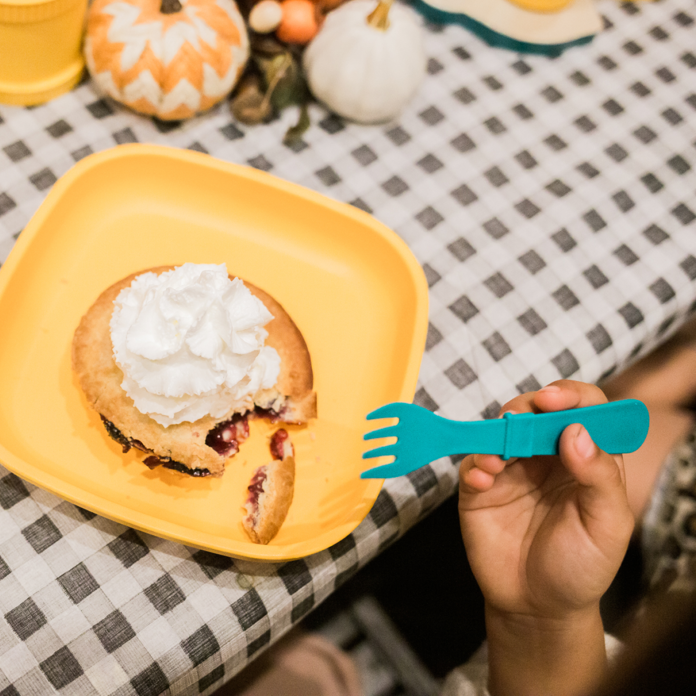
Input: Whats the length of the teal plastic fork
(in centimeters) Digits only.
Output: 13.1
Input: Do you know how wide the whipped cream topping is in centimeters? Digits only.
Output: 8.3
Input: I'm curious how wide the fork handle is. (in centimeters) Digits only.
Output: 2.0
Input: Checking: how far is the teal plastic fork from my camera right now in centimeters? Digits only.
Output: 38.2
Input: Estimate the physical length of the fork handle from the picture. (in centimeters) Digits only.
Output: 6.6
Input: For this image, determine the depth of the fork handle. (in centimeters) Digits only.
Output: 38.3
